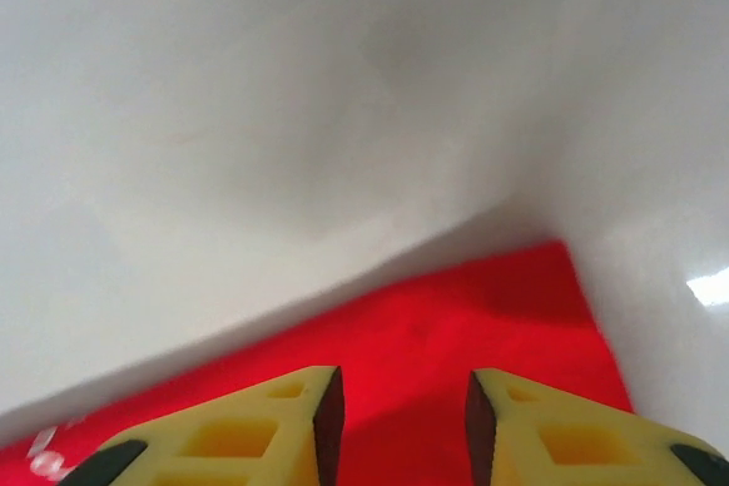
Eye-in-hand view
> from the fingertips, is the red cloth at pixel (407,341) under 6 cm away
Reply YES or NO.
YES
